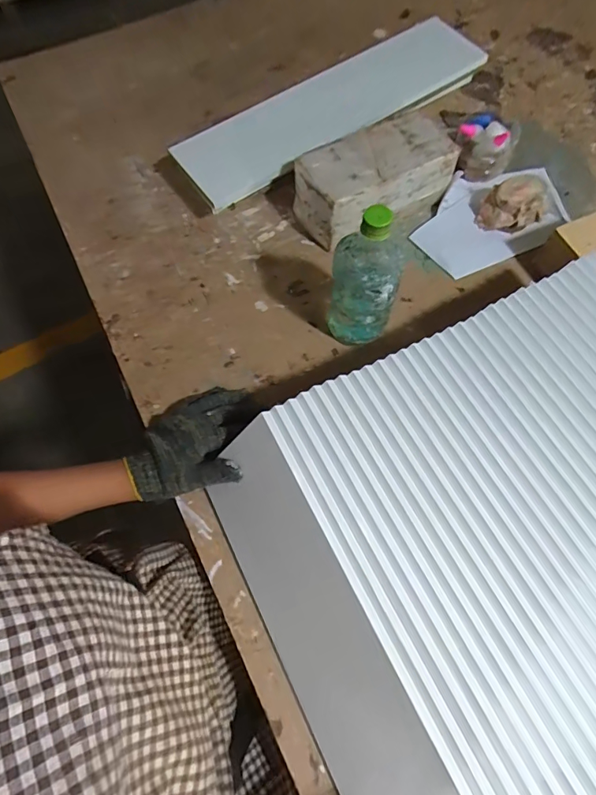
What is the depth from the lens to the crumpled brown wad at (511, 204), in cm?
68.0
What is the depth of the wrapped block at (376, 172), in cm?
68.0
